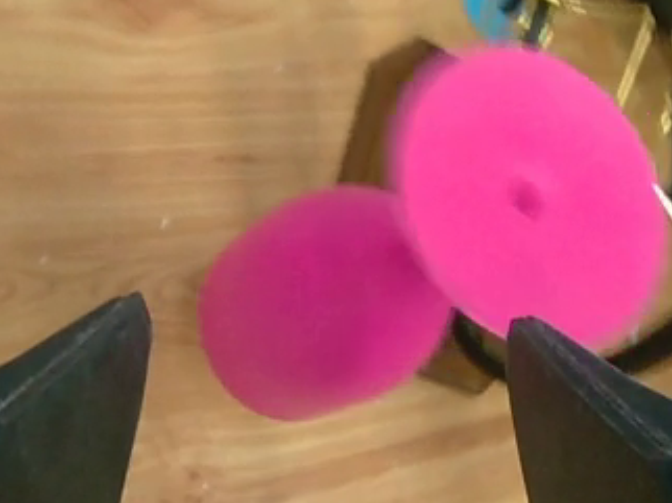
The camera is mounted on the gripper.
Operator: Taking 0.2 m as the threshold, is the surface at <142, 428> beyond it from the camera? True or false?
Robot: true
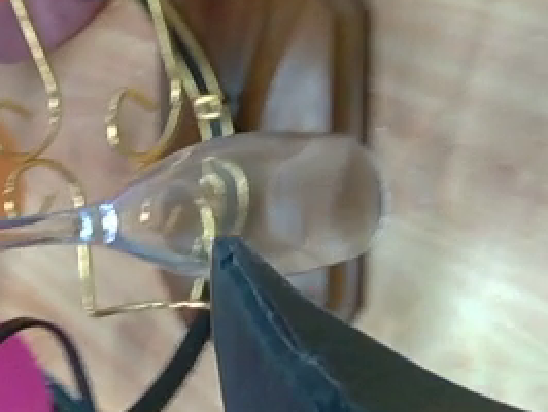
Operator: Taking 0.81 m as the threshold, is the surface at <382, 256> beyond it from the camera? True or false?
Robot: false
